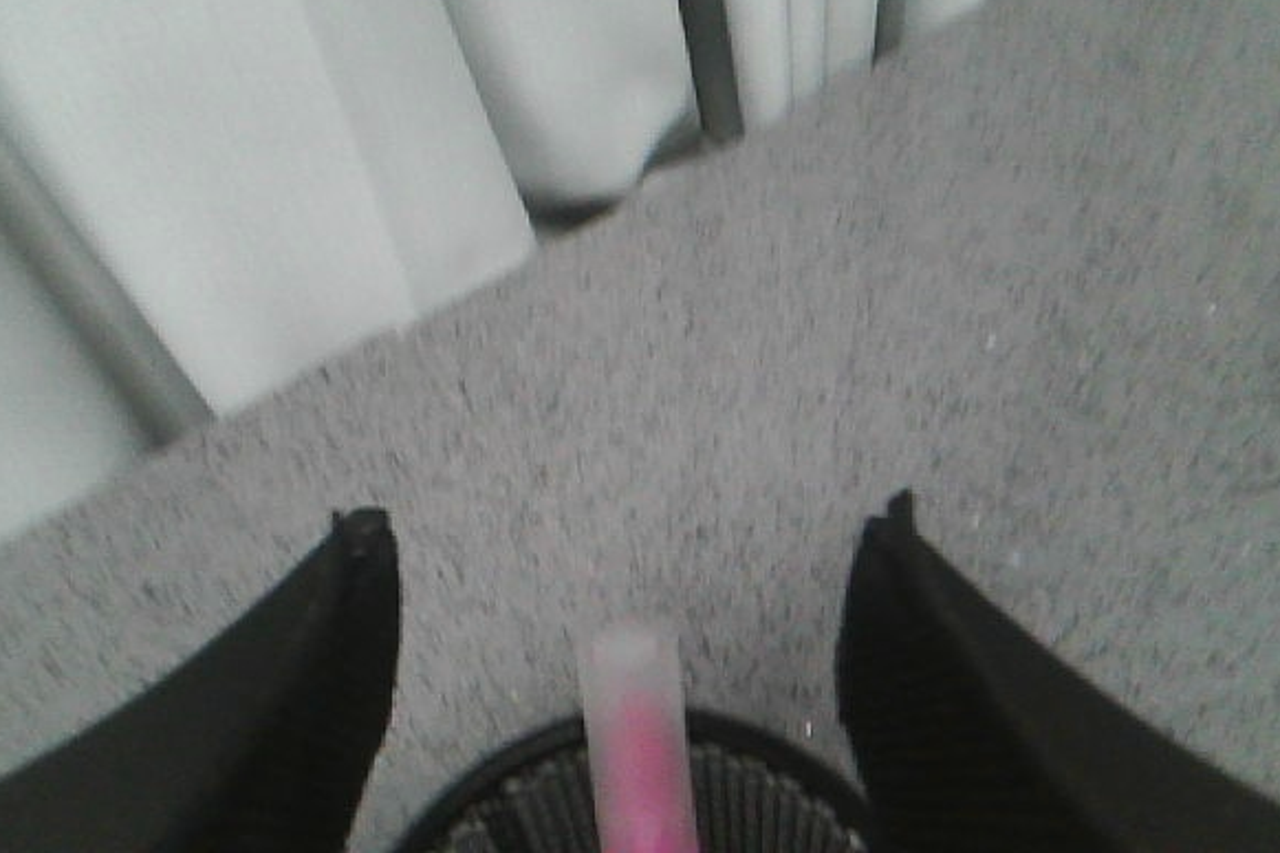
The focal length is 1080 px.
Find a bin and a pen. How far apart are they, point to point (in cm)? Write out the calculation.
Bin: pixel (747, 790), depth ≈ 16.7 cm
Pen: pixel (642, 746), depth ≈ 16.2 cm
Difference across the image ≈ 1.8 cm
Depth difference = 16.7 - 16.2 = 0.5 cm
Straight-line distance = √(difference across the image² + depth difference²) = √(1.8² + 0.5²) = 1.9 cm
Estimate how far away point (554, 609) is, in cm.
29.2
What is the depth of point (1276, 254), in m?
0.368
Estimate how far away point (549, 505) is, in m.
0.316
